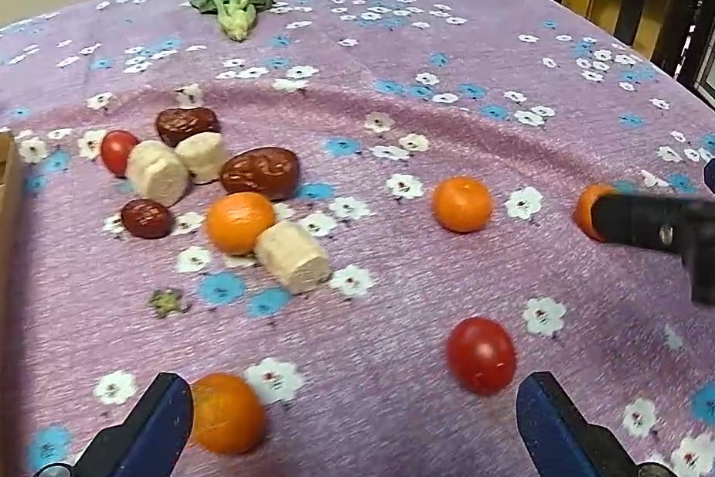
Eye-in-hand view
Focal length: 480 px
Say how far the green leafy vegetable at (237, 1) is from the red tomato at (478, 347).
18.7 inches
Judging by the image, how wide do you think the red tomato at (478, 347) is?
1.1 inches
